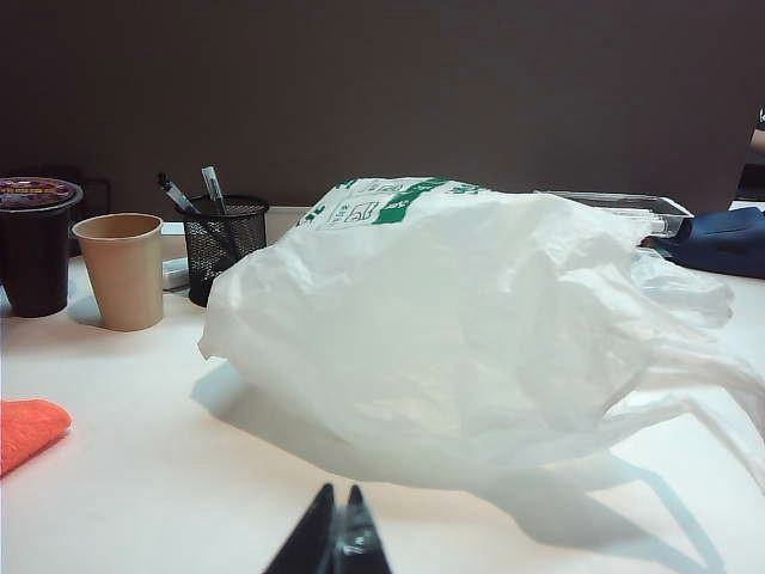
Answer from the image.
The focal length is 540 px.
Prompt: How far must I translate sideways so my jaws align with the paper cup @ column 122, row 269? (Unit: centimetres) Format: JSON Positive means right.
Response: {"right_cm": -22.8}

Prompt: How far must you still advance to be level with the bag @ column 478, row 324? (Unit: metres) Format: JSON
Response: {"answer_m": 0.200}

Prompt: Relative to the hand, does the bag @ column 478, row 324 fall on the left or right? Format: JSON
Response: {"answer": "right"}

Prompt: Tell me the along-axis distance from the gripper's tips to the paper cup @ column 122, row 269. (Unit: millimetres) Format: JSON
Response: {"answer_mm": 354}

